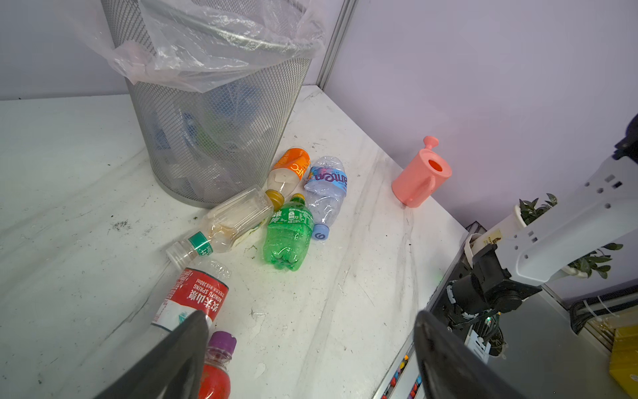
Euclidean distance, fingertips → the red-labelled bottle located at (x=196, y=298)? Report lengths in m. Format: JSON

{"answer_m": 0.23}

